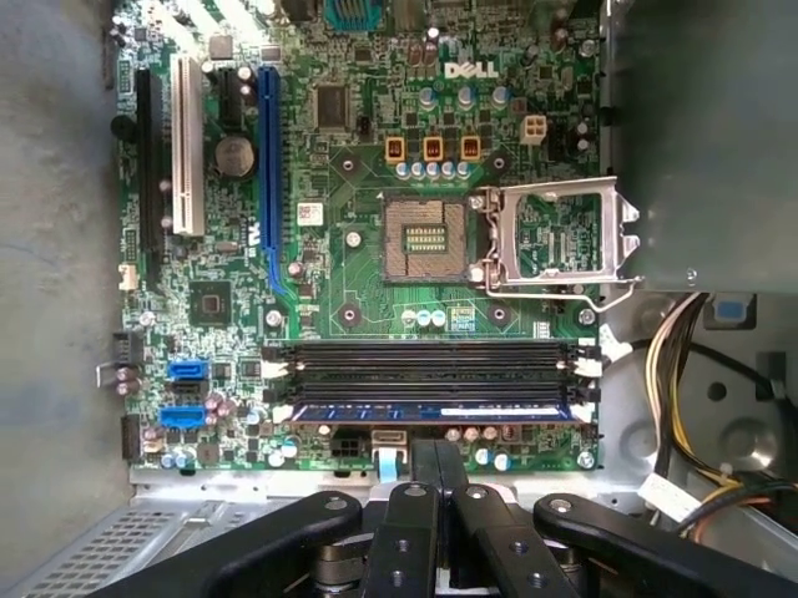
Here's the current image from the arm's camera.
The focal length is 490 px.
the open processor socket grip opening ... 4.0 cm
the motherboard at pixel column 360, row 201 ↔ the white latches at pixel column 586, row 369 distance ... 13.6 cm
